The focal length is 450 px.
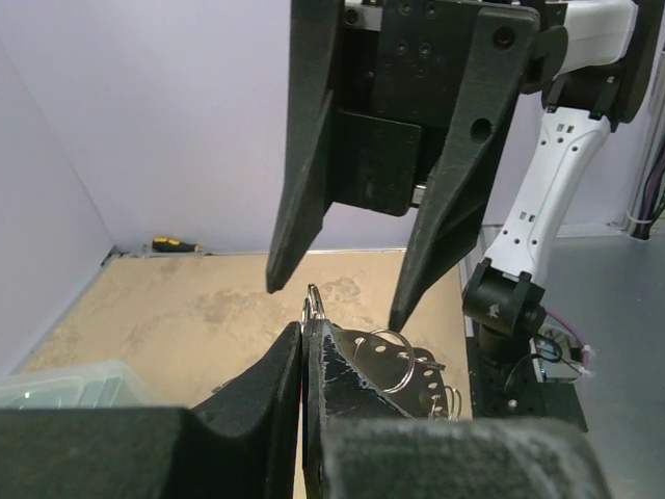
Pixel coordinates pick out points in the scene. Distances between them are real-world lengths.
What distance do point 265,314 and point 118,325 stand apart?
10.42 inches

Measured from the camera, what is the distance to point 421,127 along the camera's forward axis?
0.20 meters

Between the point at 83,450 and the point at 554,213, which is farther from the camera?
the point at 554,213

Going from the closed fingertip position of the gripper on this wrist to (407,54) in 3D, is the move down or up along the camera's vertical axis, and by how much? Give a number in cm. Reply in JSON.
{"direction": "up", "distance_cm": 10.6}

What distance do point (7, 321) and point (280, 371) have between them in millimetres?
844

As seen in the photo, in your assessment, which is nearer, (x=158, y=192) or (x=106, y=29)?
(x=106, y=29)

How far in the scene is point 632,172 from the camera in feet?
2.32

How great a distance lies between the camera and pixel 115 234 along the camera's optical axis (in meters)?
1.00

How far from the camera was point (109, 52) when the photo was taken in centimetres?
73.6

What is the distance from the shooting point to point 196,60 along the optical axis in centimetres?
72.2

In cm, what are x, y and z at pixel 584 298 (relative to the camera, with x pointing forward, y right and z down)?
(65.2, 37.1, 7.3)

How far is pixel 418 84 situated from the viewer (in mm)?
188

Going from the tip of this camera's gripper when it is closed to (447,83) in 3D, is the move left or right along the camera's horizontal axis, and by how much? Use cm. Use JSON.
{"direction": "right", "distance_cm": 5.5}

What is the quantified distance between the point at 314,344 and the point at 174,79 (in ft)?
2.45

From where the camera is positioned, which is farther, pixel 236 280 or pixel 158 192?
pixel 158 192

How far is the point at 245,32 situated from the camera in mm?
682

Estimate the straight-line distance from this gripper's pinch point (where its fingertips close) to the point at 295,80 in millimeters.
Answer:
102

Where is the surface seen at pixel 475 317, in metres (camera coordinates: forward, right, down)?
(0.526, 0.169, 0.081)

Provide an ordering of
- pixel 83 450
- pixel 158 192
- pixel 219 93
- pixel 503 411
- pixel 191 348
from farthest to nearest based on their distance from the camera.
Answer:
1. pixel 158 192
2. pixel 219 93
3. pixel 191 348
4. pixel 503 411
5. pixel 83 450

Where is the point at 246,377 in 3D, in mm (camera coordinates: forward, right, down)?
(95, -18, 27)

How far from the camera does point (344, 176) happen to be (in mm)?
217

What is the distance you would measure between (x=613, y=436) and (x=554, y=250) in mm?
339

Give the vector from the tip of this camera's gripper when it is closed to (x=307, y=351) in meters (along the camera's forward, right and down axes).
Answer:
(-0.024, 0.000, 0.003)

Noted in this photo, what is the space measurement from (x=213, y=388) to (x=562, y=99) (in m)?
0.58

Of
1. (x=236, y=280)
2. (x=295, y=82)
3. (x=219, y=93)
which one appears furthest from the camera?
(x=236, y=280)

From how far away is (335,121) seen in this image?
0.640ft

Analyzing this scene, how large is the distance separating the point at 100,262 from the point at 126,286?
148mm
